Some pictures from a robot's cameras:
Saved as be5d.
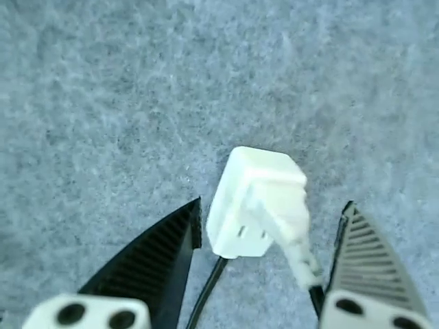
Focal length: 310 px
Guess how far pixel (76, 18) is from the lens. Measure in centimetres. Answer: 11.4 cm.
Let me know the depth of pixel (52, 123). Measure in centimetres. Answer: 12.9 cm.
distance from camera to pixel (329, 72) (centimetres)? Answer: 13.9 cm.
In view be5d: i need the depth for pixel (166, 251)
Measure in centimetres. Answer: 10.0 cm.
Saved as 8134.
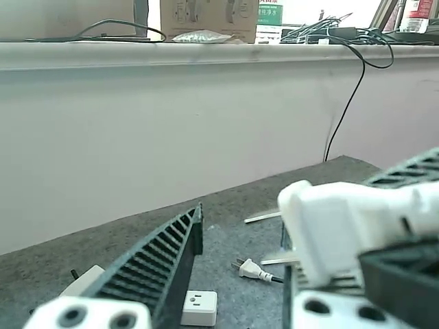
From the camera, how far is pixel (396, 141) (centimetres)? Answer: 87.9 cm.
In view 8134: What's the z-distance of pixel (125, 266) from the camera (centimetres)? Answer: 9.5 cm.
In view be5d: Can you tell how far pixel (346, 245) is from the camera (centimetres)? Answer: 9.7 cm.
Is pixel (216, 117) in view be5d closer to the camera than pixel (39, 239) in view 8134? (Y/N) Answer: Y.
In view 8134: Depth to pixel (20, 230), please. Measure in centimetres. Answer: 44.4 cm.
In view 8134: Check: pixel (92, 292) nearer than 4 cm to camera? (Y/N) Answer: N.
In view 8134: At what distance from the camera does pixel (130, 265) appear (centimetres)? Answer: 9.6 cm.
